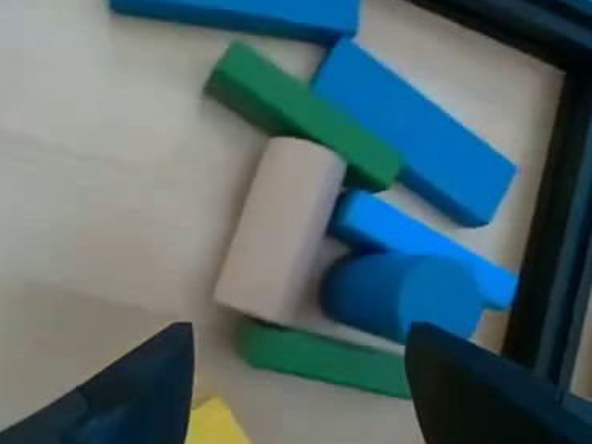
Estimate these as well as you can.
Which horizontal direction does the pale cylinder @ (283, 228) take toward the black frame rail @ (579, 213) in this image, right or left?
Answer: Right.
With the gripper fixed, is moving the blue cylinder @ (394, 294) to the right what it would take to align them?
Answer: No.
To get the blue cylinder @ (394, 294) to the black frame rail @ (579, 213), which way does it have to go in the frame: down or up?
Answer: Up.
